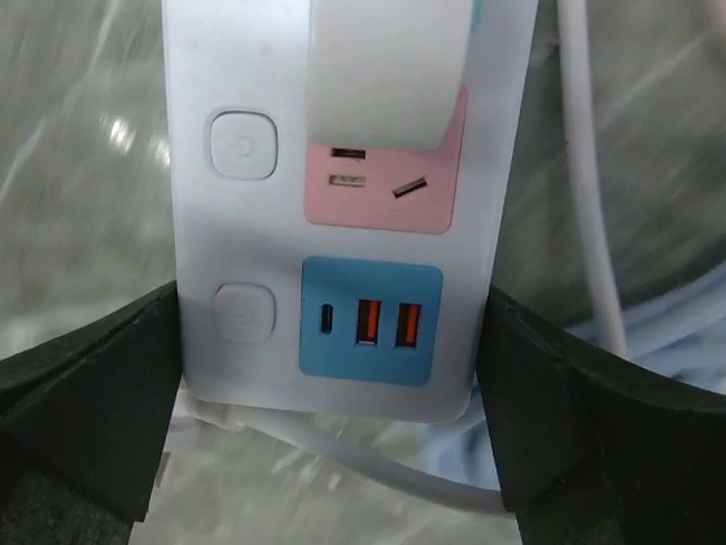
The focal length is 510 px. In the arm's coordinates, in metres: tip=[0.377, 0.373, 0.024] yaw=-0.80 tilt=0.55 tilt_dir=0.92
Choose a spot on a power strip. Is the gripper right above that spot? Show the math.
Power strip: pixel (335, 262)
Going straight down, the gripper lands at: (328, 294)
Offset right in the image ≈ 0.005 m
Offset up in the image ≈ 0.019 m
Image right, in the arm's axes = (cos(yaw), sin(yaw)) = (cos(-0.80), sin(-0.80)) = (0.697, -0.717)
Image up, in the arm's axes = (-sin(yaw), cos(yaw)) = (0.717, 0.697)
Move = offset right × image right + offset up × image up = 0.005 × (0.697, -0.717) + 0.019 × (0.717, 0.697) = (0.017, 0.010) m
Target = tip + move = (0.377, 0.373) + (0.017, 0.010) = (0.394, 0.383) m
Distance to move = √(0.017² + 0.010²) = 0.01972 m
Lined up (within 0.02 m)? 0.01972 < 0.02, so yes
